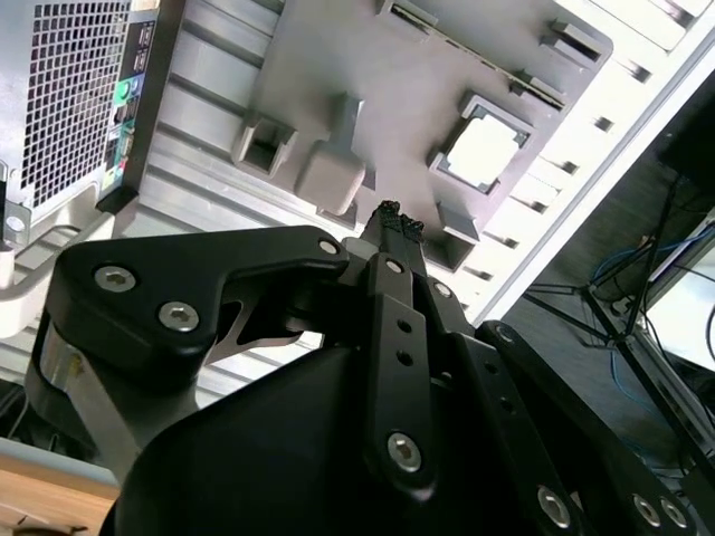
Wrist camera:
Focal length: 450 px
From the look of it, the spot at pixel x=702, y=255 is 119.2 centimeters from the camera.
Of the spot at pixel x=470, y=75 and the spot at pixel x=635, y=370, the one sitting further away is the spot at pixel x=635, y=370.
Relative to the camera, the spot at pixel x=230, y=242 sits at a depth of 9.8 centimeters.
The spot at pixel x=22, y=305 lies at roughly 24.9 centimeters from the camera.
The spot at pixel x=200, y=108 has a depth from the camera of 34.5 centimeters.
In this image, the depth of the spot at pixel x=170, y=154 is roughly 36.5 centimeters.
